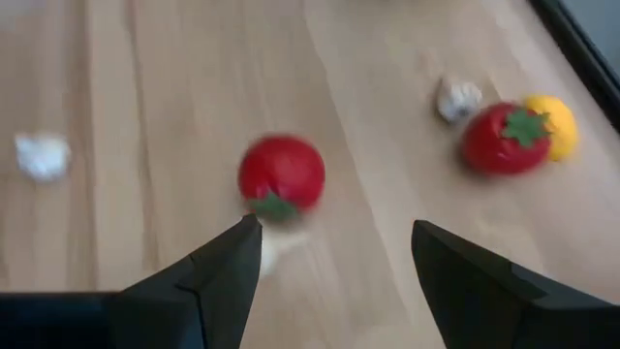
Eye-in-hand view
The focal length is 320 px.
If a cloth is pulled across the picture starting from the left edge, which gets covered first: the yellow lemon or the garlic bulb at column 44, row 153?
the garlic bulb
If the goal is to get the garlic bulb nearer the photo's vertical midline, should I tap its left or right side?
left
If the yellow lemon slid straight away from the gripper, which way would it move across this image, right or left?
right
